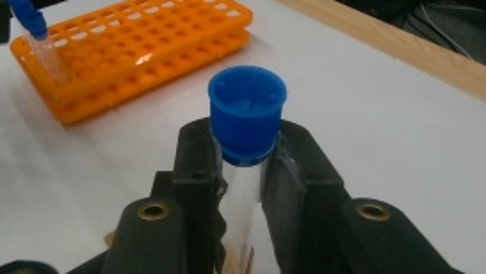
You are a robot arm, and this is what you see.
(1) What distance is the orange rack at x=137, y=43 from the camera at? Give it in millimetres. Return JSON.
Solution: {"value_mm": 397}
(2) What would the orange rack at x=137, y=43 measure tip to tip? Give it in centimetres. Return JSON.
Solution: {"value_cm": 23.8}
